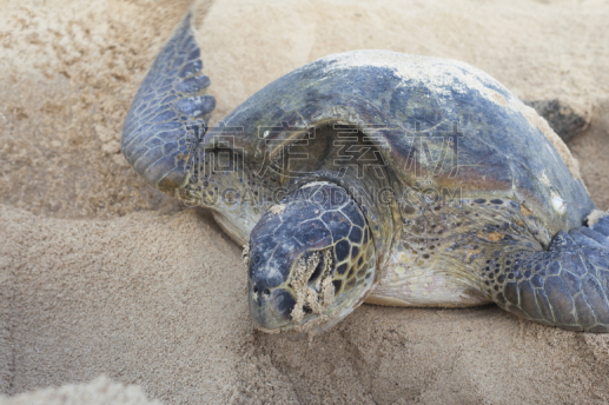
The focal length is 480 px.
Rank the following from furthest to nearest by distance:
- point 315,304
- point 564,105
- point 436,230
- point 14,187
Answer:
point 564,105, point 14,187, point 436,230, point 315,304

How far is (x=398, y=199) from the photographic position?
4.99 ft

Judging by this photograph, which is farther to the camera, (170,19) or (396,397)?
(170,19)

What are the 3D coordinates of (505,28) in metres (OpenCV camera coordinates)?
(1.49, -1.29, 3.41)

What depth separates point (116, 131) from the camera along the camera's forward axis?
2216 millimetres

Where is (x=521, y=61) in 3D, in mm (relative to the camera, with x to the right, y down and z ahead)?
(1396, -906, 2979)

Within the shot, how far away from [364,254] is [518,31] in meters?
2.83

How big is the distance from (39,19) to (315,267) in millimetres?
2172

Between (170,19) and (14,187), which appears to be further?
(170,19)

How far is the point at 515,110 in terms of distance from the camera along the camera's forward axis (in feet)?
5.66

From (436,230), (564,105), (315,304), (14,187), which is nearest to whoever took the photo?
(315,304)

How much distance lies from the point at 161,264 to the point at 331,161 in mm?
683

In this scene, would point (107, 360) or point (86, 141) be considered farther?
point (86, 141)

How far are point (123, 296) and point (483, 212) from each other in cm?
117

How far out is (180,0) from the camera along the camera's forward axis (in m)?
2.68

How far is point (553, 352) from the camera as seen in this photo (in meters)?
1.39

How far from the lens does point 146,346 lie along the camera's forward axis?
143 centimetres

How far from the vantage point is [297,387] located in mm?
1425

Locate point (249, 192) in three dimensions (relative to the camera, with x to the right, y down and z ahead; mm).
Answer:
(-198, -39, 1743)

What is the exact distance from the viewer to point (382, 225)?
150cm

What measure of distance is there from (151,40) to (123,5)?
30 cm

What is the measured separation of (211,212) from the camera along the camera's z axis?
197 centimetres

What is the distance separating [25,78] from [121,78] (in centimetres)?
42
